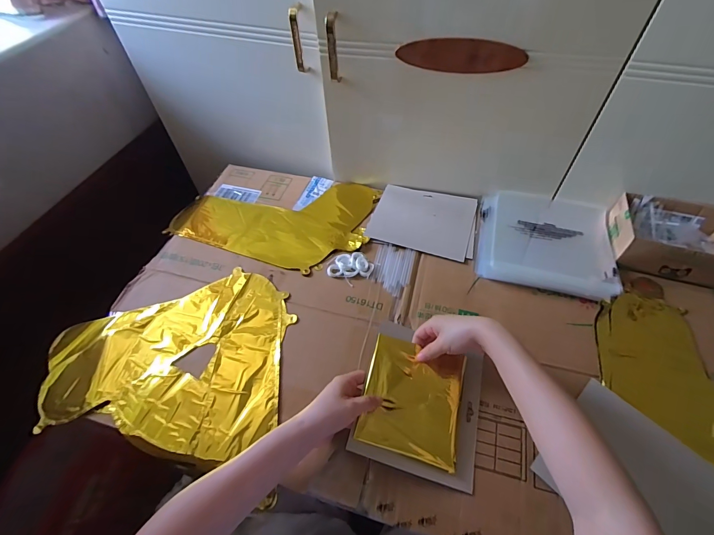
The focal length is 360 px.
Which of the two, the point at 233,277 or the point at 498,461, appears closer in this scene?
the point at 498,461

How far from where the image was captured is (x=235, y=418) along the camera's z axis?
508 mm

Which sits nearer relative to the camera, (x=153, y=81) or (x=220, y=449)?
(x=220, y=449)

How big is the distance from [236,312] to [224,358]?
0.081 m

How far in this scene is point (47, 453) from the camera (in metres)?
0.907

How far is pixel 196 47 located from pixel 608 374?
1.115 m

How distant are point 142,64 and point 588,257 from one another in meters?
1.035

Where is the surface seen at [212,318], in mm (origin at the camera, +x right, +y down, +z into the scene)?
(-244, 86, 603)

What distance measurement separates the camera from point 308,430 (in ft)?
1.401

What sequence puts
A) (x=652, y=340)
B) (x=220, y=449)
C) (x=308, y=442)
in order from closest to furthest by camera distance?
(x=308, y=442) → (x=220, y=449) → (x=652, y=340)

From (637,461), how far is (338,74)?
2.360 feet

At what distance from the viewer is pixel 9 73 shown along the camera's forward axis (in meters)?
0.705

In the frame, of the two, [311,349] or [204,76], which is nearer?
[311,349]

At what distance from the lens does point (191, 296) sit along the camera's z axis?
0.625m

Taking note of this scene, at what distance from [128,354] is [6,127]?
0.553 metres

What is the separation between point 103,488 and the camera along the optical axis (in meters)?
0.910

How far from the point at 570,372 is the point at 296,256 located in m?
0.489

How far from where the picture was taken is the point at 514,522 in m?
0.432

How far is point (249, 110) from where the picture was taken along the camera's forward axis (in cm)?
105.6

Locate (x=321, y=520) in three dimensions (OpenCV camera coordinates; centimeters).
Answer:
(-6.0, 42.2, 59.3)

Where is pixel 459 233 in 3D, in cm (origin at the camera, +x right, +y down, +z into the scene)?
(20.2, -6.7, 70.1)

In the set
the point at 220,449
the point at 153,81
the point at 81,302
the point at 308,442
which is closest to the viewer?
the point at 308,442

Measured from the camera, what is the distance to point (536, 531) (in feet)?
1.399
